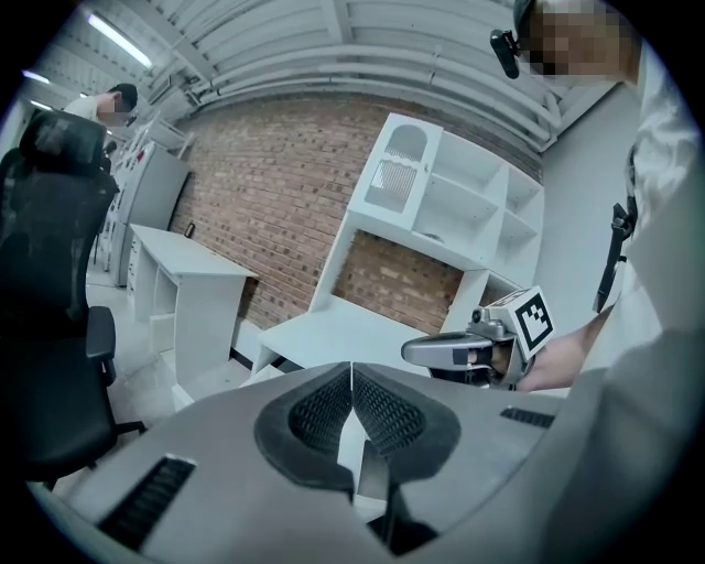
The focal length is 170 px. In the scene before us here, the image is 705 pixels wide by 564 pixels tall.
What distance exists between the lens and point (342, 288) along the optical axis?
1.052 meters

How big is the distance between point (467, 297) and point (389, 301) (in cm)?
44.5

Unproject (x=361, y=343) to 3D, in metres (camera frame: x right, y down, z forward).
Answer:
(0.045, 0.259, 0.658)

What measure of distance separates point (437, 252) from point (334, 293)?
653 mm

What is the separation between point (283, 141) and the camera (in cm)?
112.7

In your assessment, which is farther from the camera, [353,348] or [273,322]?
[273,322]

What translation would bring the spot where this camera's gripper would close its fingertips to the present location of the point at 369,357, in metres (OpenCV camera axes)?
(0.058, 0.219, 0.443)

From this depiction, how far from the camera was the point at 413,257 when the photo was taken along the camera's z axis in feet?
3.232

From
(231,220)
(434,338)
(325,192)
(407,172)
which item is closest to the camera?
(434,338)

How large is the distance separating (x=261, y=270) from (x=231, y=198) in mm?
754

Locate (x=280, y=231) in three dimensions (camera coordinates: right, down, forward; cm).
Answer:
(-50.6, -34.7, 112.0)

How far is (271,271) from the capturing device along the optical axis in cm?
113.1

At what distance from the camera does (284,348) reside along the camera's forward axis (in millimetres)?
411

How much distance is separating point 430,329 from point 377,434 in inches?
40.99

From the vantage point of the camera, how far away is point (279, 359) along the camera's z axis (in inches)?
22.00

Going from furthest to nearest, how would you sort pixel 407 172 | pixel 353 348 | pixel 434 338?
pixel 407 172
pixel 353 348
pixel 434 338

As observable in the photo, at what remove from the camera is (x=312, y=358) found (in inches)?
16.67

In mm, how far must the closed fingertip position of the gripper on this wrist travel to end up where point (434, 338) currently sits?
134

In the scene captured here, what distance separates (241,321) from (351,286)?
905 mm

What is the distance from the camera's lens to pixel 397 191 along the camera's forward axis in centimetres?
69.1

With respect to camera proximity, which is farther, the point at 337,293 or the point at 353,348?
the point at 337,293

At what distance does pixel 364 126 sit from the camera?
102.9 cm

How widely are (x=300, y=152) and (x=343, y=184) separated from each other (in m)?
0.502

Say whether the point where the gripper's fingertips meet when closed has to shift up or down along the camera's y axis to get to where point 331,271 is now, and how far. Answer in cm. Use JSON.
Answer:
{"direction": "up", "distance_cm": 9.7}

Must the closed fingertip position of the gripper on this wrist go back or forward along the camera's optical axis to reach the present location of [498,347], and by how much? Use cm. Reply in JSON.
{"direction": "forward", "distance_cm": 4.0}

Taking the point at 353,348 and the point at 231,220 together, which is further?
the point at 231,220

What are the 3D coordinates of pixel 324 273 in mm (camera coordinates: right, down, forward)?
(-121, -29, 751)
